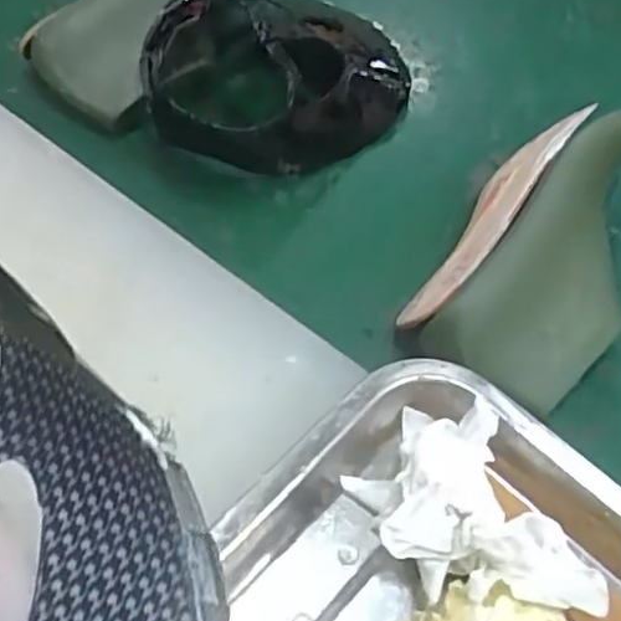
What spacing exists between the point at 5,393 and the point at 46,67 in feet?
1.150

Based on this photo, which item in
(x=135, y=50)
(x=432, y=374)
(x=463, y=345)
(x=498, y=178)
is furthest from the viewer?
(x=135, y=50)

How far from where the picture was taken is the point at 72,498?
204 millimetres

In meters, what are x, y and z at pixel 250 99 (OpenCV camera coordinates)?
(-0.042, -0.148, 0.533)

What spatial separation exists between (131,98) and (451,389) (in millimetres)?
287

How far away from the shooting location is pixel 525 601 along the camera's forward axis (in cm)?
28.1

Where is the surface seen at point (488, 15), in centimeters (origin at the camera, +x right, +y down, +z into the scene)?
(14.4, -23.9, 60.2)

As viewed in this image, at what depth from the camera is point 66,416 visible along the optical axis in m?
0.204

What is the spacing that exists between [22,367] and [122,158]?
0.318 meters

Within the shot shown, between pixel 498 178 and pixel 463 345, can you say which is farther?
pixel 498 178

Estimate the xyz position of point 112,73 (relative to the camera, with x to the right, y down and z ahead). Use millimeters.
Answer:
(-128, -154, 494)

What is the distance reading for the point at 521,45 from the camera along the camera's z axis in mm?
575

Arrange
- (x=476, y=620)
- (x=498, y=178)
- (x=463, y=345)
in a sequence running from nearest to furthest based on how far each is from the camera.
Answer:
(x=476, y=620) → (x=463, y=345) → (x=498, y=178)

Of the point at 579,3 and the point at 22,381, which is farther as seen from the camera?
the point at 579,3

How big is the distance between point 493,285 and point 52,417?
25.5 cm

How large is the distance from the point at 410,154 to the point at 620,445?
0.745 ft

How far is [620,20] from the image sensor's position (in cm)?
58.0

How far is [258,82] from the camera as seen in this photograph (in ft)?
1.758

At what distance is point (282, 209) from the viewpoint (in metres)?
0.470

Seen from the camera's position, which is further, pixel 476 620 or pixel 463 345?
pixel 463 345

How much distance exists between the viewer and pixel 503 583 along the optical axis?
28.4 centimetres

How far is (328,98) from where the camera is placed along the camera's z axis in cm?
47.8

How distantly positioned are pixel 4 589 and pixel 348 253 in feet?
0.973
